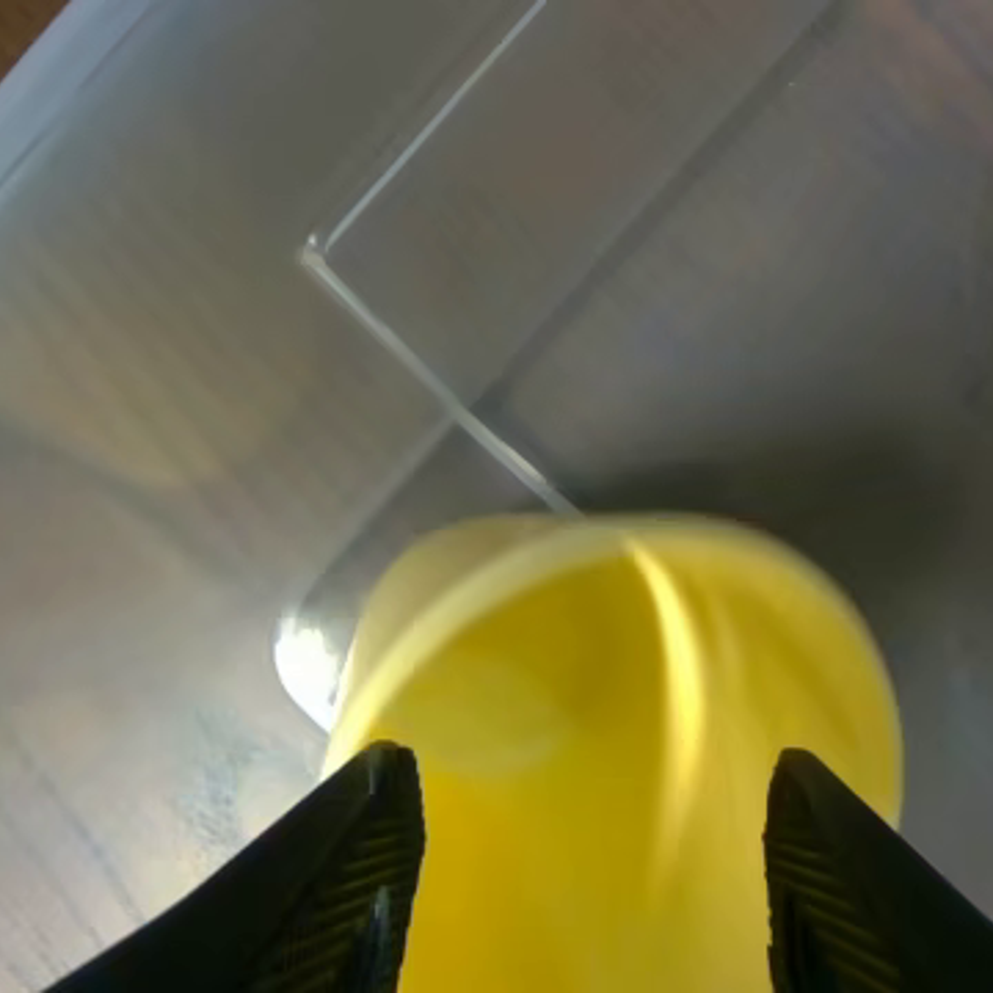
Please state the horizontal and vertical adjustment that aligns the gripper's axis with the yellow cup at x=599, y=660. 0.1 inches right, 1.5 inches down
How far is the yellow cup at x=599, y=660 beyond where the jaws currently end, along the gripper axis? 3.3 inches
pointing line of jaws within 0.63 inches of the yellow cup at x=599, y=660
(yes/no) No
